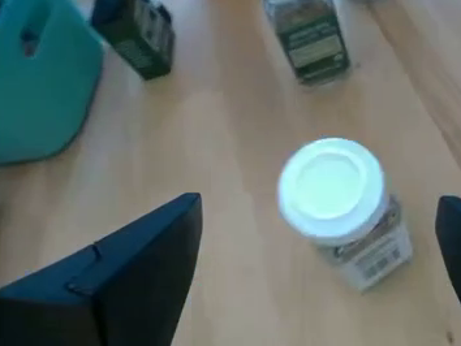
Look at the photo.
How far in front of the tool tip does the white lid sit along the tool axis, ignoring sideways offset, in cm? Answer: 6
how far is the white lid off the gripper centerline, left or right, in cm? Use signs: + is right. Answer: +1
